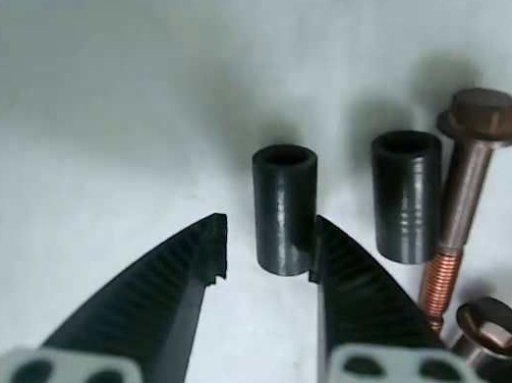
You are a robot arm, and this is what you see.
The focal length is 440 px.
> In the camera view, does sliding the bolt located at (462,191) toward the upright sleeve located at (285,197) mean moving it right or left?
left
> Facing the camera, which way do I nudge the upright sleeve located at (285,197) so it gets nearer the bolt located at (462,191), my left or right?
left
